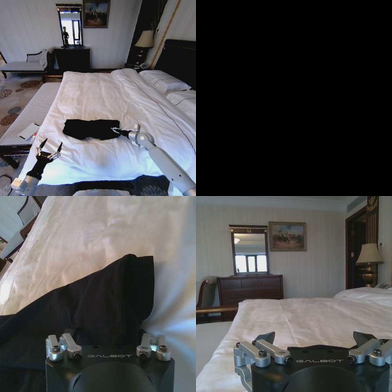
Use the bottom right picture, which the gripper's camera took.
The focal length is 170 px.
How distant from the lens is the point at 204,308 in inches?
68.06

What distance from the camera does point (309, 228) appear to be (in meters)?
3.80

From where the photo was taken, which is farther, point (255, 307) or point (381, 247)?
point (381, 247)

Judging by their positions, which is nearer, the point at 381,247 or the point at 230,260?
the point at 381,247

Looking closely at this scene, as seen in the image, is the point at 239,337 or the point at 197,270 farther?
the point at 197,270

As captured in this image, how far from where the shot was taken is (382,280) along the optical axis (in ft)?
9.08

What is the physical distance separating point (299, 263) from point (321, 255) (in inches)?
21.26

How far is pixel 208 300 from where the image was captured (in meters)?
3.14

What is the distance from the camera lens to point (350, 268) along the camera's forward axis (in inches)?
153.62

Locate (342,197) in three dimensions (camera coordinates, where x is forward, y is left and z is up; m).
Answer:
(3.686, -1.063, 2.100)

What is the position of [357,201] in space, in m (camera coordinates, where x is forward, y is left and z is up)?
(3.396, -1.285, 1.868)

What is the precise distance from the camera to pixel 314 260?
3.90 metres

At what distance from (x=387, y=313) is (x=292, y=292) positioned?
9.547 ft

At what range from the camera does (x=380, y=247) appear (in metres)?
2.78

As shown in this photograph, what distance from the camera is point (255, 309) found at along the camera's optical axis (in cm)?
132.3

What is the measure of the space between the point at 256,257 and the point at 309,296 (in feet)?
4.72

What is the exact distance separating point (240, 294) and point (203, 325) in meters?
1.65

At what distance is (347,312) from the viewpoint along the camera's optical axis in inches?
41.99

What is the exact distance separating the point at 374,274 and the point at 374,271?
0.13 meters

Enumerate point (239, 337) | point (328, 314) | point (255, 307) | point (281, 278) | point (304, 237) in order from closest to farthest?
point (239, 337) → point (328, 314) → point (255, 307) → point (281, 278) → point (304, 237)

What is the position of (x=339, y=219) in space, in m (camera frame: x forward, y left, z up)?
(3.918, -1.057, 1.732)

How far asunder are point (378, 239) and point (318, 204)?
1682 millimetres

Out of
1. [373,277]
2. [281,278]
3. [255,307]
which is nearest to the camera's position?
[255,307]
